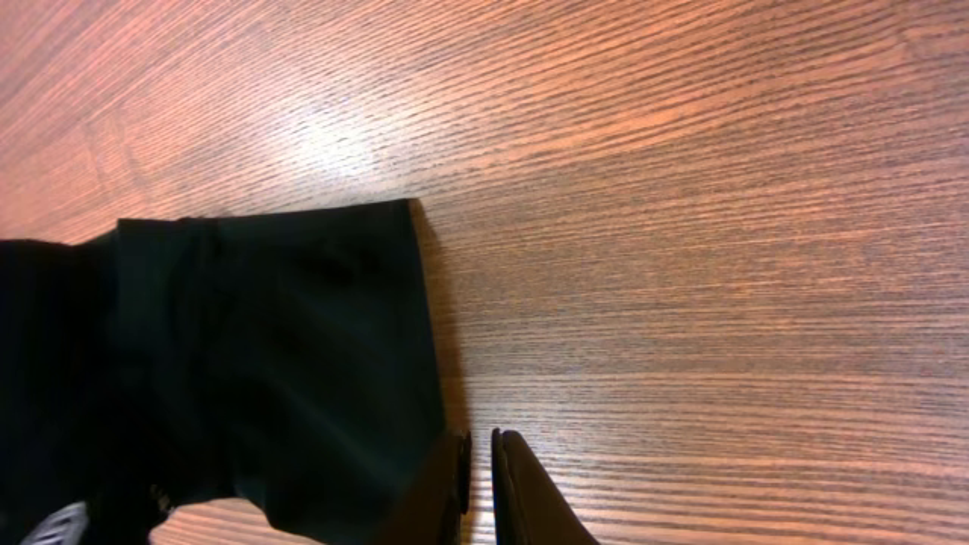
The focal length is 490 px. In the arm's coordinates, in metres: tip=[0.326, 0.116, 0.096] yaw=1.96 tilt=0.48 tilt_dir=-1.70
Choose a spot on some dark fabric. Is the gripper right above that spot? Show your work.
Dark fabric: at (220, 370)
Going straight down, the gripper lands at: (594, 311)
Error right in the picture ≈ -0.213 m
Error up in the picture ≈ -0.062 m
Picture right, in the arm's axes = (cos(yaw), sin(yaw)) = (cos(1.96), sin(1.96)) = (-0.379, 0.925)
Picture up, in the arm's axes = (-sin(yaw), cos(yaw)) = (-0.925, -0.379)
Move = error right · picture right + error up · picture up = -0.213 · (-0.379, 0.925) + (-0.062) · (-0.925, -0.379) = (0.138, -0.174) m
New position = tip + move = (0.326, 0.116) + (0.138, -0.174) = (0.464, -0.058) m
Distance to move = √(0.138² + (-0.174)²) = 0.222 m
Lined up (within 0.02 m)? 0.222 ≥ 0.02, so no
